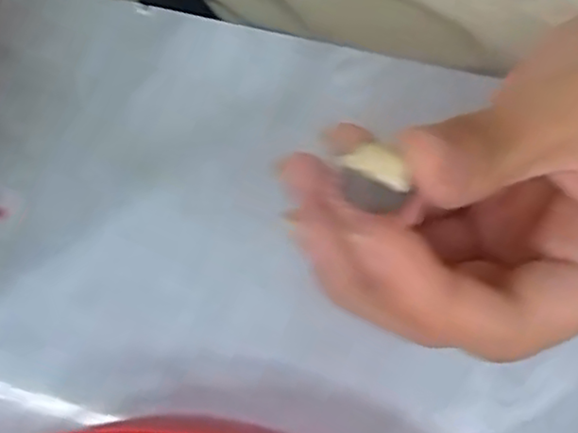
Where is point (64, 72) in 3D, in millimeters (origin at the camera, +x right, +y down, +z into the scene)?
(-78, -50, 220)

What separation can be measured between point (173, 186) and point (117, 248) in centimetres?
2.7

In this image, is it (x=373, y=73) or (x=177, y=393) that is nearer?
(x=177, y=393)

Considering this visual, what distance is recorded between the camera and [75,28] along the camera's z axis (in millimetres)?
223

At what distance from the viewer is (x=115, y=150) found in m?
0.214

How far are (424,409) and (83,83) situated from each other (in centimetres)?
15.2

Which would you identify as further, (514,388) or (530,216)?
(514,388)

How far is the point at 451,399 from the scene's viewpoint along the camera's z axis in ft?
0.638

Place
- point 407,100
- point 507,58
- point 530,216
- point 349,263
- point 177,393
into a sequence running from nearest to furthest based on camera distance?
point 349,263
point 530,216
point 177,393
point 407,100
point 507,58

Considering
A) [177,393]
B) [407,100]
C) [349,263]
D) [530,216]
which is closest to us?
[349,263]

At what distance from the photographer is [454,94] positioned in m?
0.213

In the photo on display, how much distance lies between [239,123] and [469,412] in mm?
114

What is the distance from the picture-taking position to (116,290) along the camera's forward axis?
7.96 inches

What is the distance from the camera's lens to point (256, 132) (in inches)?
8.46

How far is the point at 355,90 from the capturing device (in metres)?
0.219

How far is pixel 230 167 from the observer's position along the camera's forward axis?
211 mm

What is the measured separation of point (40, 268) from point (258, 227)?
0.231 feet

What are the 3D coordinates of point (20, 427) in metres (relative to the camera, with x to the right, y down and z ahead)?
(-0.080, 0.062, 0.192)

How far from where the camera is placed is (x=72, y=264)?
205 mm

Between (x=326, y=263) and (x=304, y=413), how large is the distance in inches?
2.83

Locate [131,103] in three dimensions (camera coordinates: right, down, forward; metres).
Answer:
(-0.054, -0.039, 0.218)

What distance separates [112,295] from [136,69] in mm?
78

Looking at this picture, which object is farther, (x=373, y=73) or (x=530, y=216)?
(x=373, y=73)
